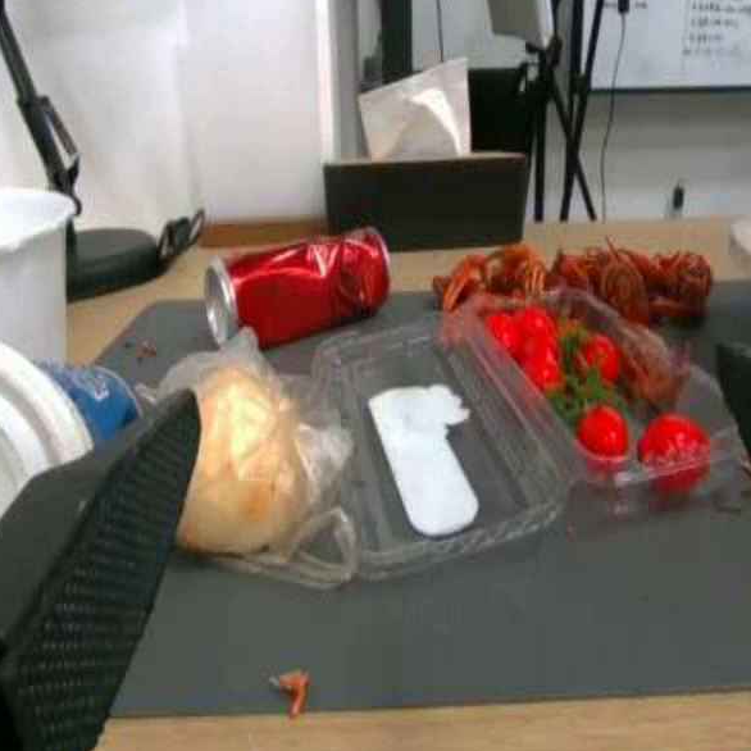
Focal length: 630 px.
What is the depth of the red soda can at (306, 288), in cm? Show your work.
True span ≈ 14.7 cm
Opposite edges: (207, 310), (388, 271)
Span in the image = √((388 - 207)² + (310 - 271)²) = 185 px
Depth = focal length · true span / span in the image = 630 · 14.7 / 185 = 50.1 cm
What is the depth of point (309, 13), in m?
0.71
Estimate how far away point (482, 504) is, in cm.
30.4
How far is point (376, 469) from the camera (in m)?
0.34
